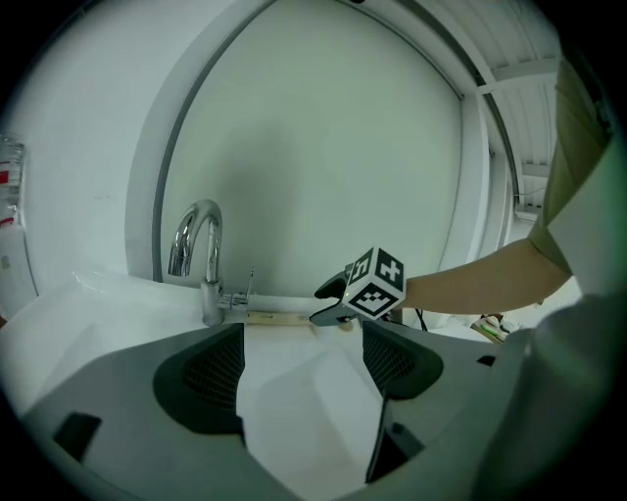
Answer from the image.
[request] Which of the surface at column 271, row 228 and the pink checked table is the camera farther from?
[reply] pink checked table not found
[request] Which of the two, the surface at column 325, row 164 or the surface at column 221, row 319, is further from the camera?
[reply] the surface at column 325, row 164
